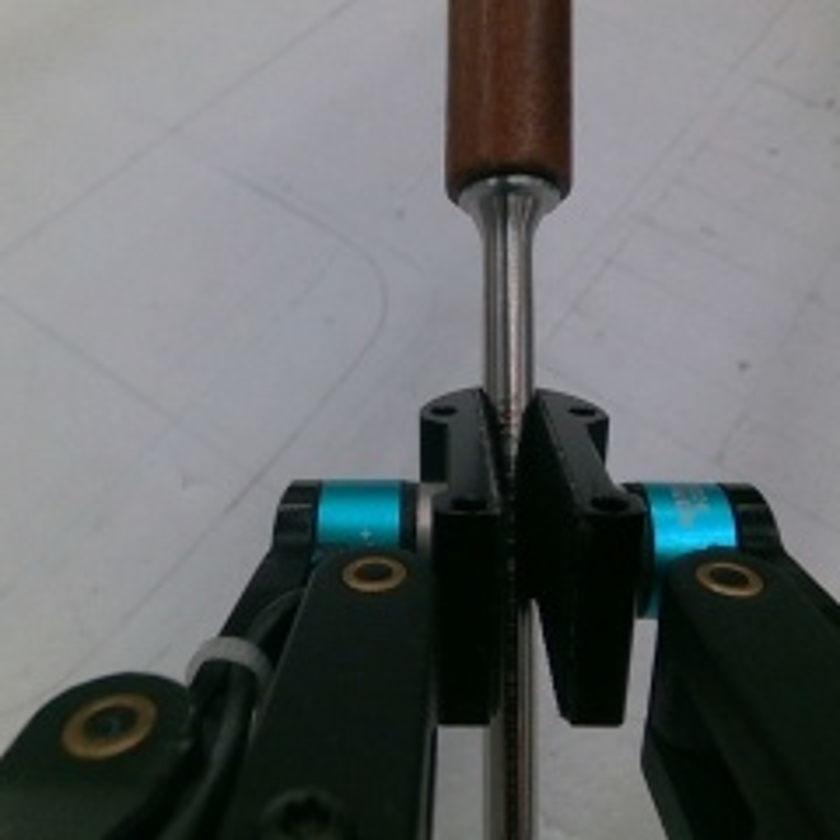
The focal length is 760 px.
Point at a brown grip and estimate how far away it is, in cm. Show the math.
Location: (509, 113)
Opposite edges: (449, 99), (568, 99)
Size in pixels = 568 - 449 = 119 px
Physical size ≈ 1.6 cm
Distance from the camera = focal length * physical size / size in pixels = 760 * 1.6 / 119 = 10.2 cm
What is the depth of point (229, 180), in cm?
21.8
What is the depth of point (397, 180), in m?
0.218
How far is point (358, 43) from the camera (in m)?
0.253
